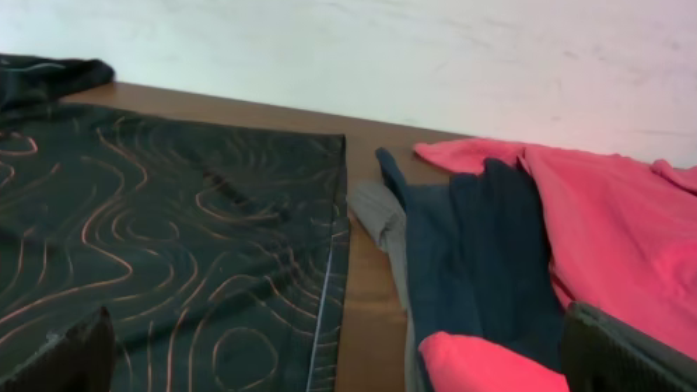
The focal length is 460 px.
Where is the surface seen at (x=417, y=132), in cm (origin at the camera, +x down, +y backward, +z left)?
(-8.4, -59.4, -9.0)

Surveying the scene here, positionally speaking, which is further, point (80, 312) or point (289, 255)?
point (289, 255)

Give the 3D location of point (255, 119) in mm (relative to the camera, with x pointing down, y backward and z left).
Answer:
(-94, -552, 115)

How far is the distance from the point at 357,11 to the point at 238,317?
1.240 ft

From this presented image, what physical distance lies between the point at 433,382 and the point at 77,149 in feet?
1.272

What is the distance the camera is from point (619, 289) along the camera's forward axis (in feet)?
1.159

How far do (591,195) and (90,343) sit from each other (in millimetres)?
448

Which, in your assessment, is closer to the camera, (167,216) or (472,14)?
(167,216)

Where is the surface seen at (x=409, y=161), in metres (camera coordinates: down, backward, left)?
(-0.040, -0.524, -0.069)

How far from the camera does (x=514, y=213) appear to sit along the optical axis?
41.3 centimetres

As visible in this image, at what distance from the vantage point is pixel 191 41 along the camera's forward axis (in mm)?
548

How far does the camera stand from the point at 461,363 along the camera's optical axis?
0.861ft

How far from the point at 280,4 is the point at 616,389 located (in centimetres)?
52.8

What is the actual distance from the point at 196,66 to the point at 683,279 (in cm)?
55.6

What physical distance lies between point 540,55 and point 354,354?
16.98 inches

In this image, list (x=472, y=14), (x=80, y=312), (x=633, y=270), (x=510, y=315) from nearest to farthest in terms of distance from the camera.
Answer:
1. (x=80, y=312)
2. (x=510, y=315)
3. (x=633, y=270)
4. (x=472, y=14)

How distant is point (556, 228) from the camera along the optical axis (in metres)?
0.380

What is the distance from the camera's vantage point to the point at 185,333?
286mm

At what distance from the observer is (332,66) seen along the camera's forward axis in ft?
1.838

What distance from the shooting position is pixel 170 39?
54.9cm

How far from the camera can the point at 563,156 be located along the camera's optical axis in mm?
526

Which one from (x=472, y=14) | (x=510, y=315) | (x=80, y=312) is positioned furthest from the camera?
(x=472, y=14)
